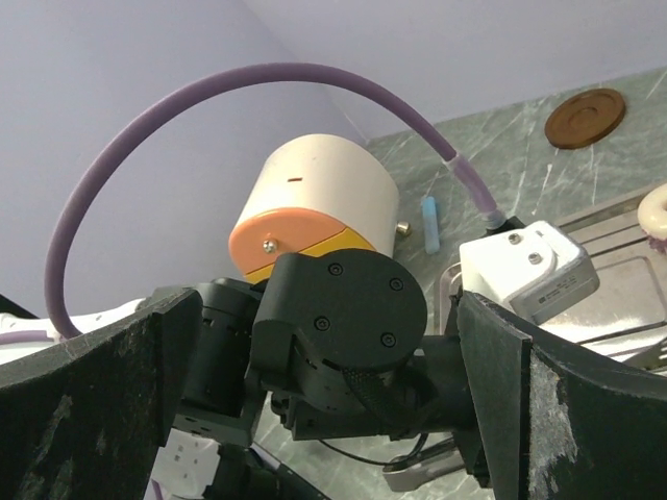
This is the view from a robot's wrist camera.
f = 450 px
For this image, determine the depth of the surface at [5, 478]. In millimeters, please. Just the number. 67
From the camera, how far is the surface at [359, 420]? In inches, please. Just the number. 9.3
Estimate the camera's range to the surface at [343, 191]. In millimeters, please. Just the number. 629
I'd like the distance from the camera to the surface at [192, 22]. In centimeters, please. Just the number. 86.2
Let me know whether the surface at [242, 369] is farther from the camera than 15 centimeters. yep
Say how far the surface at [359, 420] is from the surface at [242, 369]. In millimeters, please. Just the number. 68
